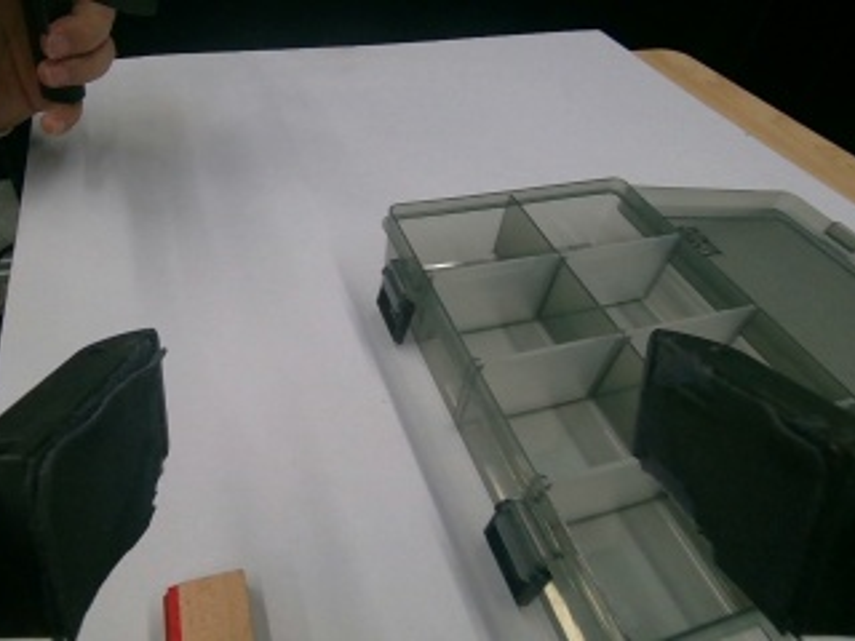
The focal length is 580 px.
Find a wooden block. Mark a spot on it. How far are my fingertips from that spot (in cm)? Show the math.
Where the fingertips would meet: at (397, 354), depth: about 11.2 cm
Wooden block: at (204, 602), depth: about 17.1 cm
Forward = object depth - fingertip depth = 17.1 - 11.2 = 5.9 cm
Right of the fingertips: about -5.2 cm
Down from the fingertips: about 7.7 cm
Total distance = sqrt(forward^2 + right^2 + down^2) = sqrt(5.9^2 + (-5.2)^2 + 7.7^2) = 11.0 cm
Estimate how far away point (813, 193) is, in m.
0.376
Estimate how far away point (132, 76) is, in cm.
43.5
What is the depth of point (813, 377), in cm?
21.6
